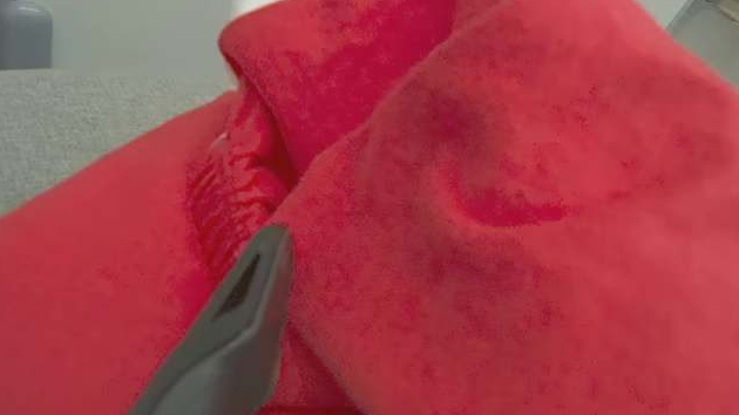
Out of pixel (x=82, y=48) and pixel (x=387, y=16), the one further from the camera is pixel (x=82, y=48).
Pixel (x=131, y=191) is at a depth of 13.3 cm.
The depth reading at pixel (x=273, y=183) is 12.7 cm.
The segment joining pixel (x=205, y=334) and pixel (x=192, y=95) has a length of 23.5 cm.
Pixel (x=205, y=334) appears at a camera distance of 8.3 cm.
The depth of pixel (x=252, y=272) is 9.5 cm.
